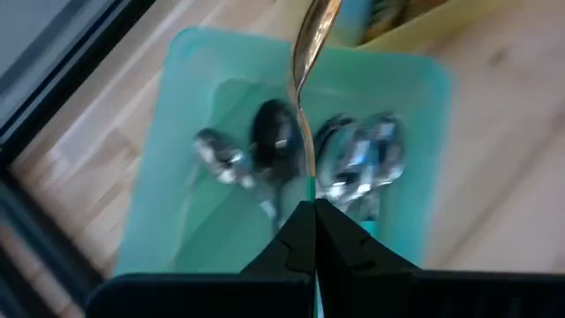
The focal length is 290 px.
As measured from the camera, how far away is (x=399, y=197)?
23.0 centimetres

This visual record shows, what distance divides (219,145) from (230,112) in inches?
1.40

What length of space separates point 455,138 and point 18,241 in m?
0.398

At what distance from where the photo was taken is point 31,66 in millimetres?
283

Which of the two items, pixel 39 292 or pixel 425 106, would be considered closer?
pixel 425 106

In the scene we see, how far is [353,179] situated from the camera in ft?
0.691

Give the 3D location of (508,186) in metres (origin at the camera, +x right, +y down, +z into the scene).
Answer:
(0.174, 0.019, 0.220)

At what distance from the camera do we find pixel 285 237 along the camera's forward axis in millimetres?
74

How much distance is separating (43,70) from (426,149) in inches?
14.33

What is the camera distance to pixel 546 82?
0.739 feet

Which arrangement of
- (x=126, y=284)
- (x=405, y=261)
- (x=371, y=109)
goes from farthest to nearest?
(x=371, y=109) > (x=405, y=261) > (x=126, y=284)

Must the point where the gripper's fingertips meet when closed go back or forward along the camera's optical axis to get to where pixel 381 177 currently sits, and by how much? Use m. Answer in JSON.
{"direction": "forward", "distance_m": 0.107}

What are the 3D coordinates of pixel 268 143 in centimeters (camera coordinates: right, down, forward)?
(-1.3, -1.5, 22.7)

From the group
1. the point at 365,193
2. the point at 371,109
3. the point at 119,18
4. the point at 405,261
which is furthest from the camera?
the point at 119,18

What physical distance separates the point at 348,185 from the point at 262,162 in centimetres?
7.0

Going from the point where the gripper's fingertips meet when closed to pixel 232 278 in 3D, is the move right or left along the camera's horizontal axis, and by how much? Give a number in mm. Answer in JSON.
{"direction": "left", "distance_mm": 17}

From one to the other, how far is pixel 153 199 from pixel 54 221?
0.101 m

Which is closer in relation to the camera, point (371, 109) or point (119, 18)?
point (371, 109)

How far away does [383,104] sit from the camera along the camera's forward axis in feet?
0.783

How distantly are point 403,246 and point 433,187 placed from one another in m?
0.052

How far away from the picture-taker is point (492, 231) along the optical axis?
0.716 ft

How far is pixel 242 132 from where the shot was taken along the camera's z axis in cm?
24.8

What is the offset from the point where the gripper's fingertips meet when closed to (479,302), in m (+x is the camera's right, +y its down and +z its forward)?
(0.015, -0.001, -0.074)

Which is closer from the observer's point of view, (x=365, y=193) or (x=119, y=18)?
(x=365, y=193)

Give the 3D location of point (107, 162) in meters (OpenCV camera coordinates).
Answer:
(-0.167, 0.000, 0.266)

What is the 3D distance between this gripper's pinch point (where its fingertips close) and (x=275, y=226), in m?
0.133

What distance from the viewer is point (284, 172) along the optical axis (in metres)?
0.230
